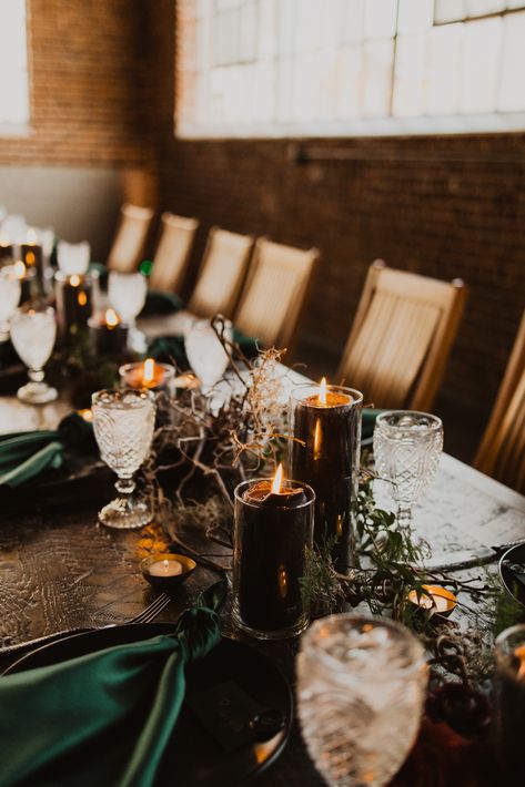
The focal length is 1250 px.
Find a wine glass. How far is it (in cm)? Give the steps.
Location: (124, 449)
Opposite edges: (122, 388), (127, 529)
Apparent size = √((127 − 122)² + (529 − 388)²) = 141 px
True size ≈ 17.9 cm
Depth = focal length × true size ÷ apparent size = 1250 × 17.9 ÷ 141 = 158.7 cm
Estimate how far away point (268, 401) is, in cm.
155.3
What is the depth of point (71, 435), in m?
1.753
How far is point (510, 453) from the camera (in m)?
2.045
